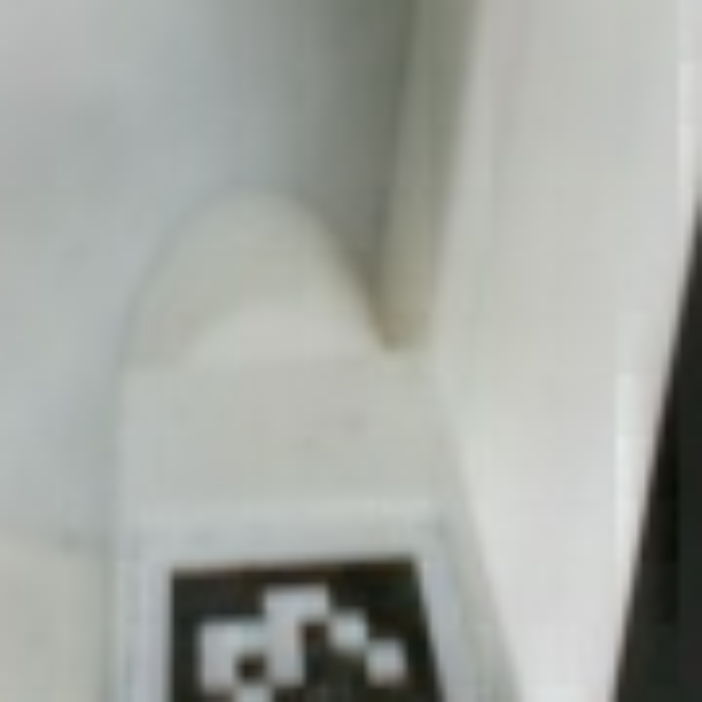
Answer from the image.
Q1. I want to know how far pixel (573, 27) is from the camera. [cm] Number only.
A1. 12.0

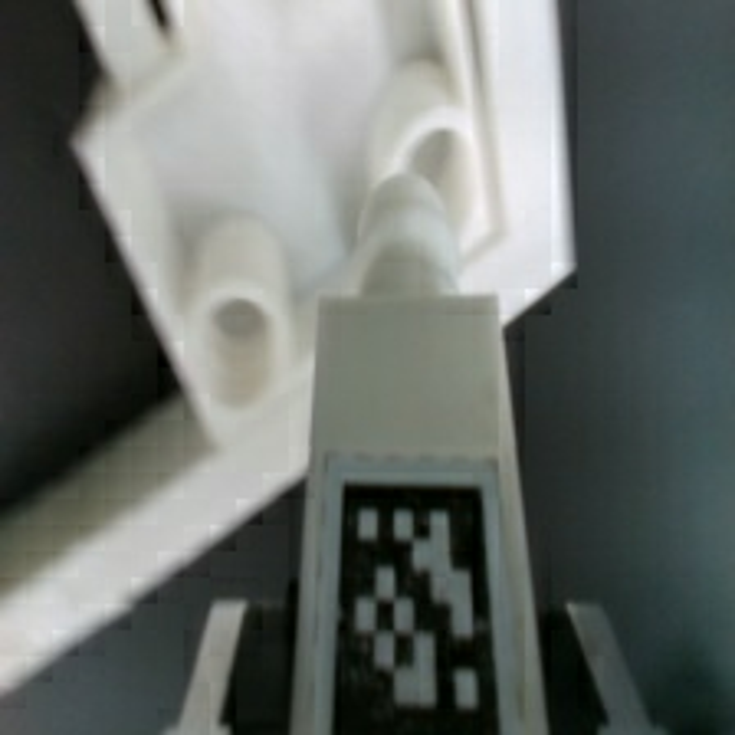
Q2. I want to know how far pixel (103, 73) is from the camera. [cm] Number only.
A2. 15.8

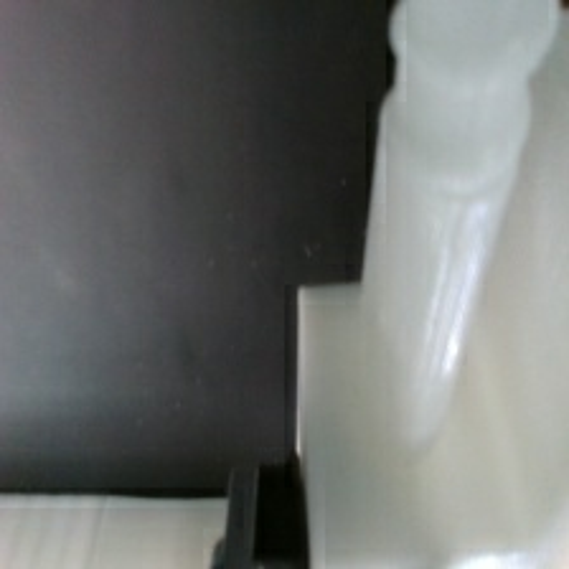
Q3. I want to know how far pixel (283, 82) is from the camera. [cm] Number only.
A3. 8.9

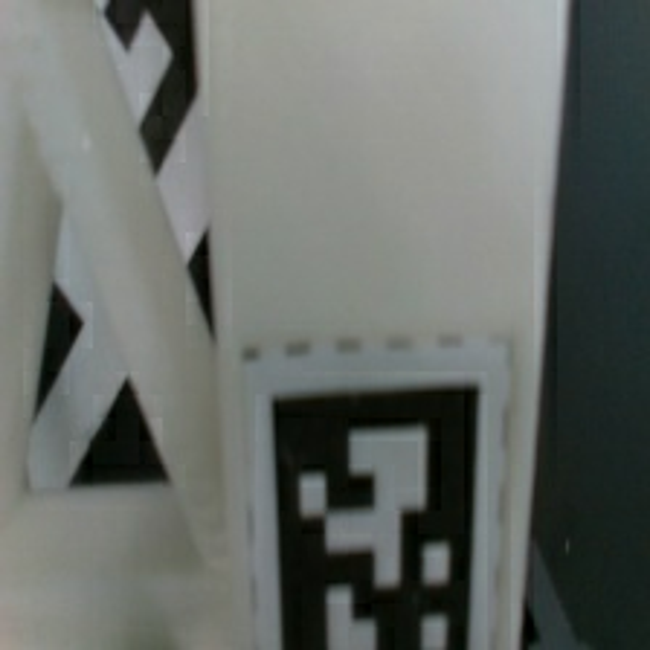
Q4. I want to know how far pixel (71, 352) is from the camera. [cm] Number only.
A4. 10.1

